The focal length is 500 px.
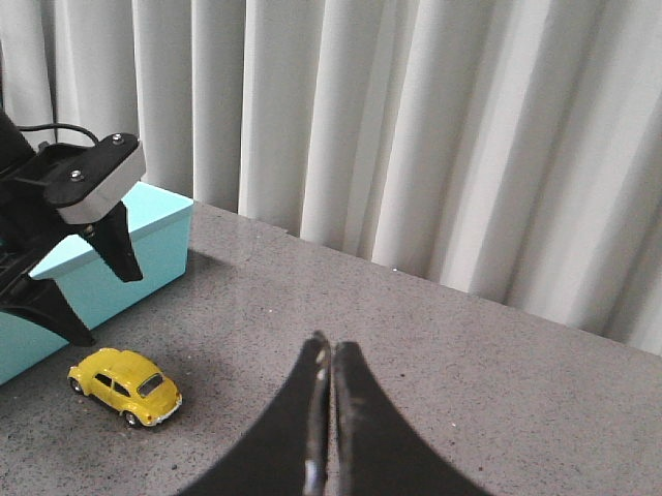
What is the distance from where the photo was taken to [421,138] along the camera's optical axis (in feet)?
2.125

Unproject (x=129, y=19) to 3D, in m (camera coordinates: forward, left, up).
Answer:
(0.829, 0.333, 0.354)

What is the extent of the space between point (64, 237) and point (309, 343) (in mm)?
302

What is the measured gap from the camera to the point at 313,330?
0.591m

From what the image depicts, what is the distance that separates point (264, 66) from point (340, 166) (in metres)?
0.172

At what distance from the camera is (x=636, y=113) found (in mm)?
545

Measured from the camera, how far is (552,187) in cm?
64.1

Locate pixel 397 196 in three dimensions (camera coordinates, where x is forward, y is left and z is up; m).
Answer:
(0.692, -0.086, 0.055)

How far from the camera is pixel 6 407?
44.5 cm

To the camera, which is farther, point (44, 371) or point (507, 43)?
point (507, 43)

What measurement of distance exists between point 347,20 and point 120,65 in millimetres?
444

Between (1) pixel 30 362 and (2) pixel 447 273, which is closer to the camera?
(1) pixel 30 362

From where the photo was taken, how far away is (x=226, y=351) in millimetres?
541

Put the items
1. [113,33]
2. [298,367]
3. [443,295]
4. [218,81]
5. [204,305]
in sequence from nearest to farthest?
1. [298,367]
2. [204,305]
3. [443,295]
4. [218,81]
5. [113,33]

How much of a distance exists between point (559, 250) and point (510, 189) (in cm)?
10.6

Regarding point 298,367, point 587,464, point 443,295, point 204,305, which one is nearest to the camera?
point 298,367

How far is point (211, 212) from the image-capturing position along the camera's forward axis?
2.745ft

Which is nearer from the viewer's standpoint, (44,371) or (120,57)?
(44,371)

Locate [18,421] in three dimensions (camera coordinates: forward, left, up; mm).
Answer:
(434, 270, -157)

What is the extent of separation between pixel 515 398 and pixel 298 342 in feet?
0.774

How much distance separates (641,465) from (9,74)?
1132mm

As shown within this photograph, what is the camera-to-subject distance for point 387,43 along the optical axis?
656 millimetres

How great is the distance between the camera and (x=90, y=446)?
42.1 centimetres
